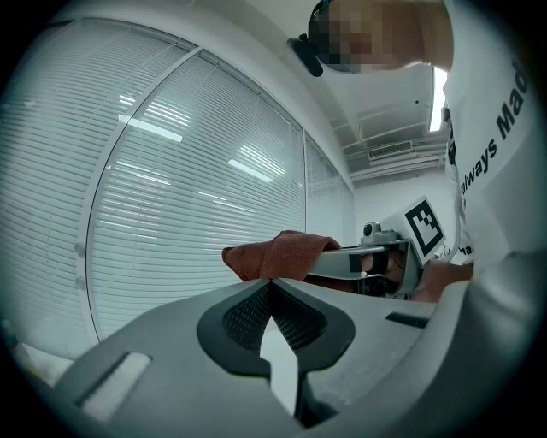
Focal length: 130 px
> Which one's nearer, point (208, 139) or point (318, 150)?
Comparing point (208, 139) with point (318, 150), the nearer to the camera is point (208, 139).
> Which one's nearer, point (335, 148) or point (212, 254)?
Comparing point (335, 148) with point (212, 254), the nearer to the camera is point (212, 254).
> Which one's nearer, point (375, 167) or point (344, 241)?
Comparing point (375, 167) with point (344, 241), the nearer to the camera is point (344, 241).
